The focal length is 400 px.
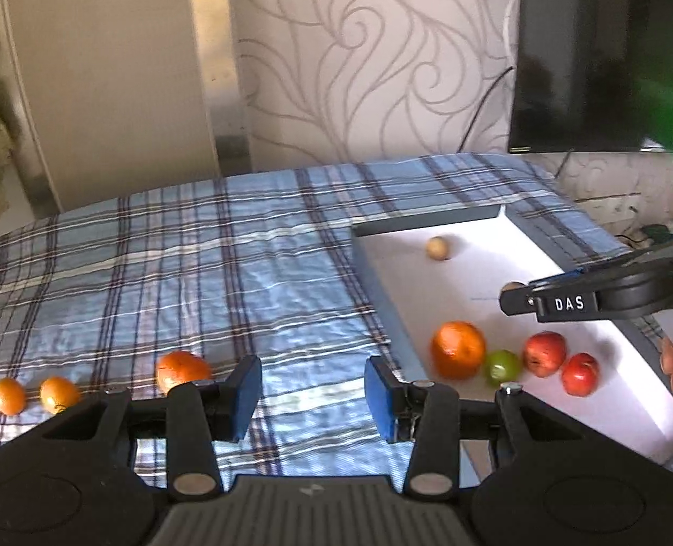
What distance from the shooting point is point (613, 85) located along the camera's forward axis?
0.61 meters

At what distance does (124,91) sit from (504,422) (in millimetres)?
606

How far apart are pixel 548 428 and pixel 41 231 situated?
0.56 m

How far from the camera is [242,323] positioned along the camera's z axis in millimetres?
330

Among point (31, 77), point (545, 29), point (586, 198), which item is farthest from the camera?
point (586, 198)

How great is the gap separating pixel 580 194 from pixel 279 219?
0.81 m

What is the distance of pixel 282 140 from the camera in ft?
2.11

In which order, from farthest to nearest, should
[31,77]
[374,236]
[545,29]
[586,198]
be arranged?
1. [586,198]
2. [545,29]
3. [31,77]
4. [374,236]

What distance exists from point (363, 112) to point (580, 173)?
1.919 ft

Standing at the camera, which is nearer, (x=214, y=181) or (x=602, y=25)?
(x=214, y=181)

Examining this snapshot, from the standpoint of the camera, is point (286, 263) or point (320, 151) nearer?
point (286, 263)

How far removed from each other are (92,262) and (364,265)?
1.029 ft

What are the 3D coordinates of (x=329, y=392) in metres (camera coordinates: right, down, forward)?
(-0.004, 0.084, 0.275)

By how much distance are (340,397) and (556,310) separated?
155 millimetres

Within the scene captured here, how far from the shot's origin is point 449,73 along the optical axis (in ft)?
2.08

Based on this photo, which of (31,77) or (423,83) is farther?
(423,83)

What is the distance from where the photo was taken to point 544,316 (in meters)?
0.21

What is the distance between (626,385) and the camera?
243 mm

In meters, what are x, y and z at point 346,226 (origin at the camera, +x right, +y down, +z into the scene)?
(0.012, -0.052, 0.446)

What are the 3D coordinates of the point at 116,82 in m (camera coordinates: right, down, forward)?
(-0.314, -0.277, 0.468)

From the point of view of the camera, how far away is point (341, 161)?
0.69 meters

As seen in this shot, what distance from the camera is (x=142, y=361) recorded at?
29.7 cm

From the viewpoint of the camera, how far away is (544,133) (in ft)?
2.14
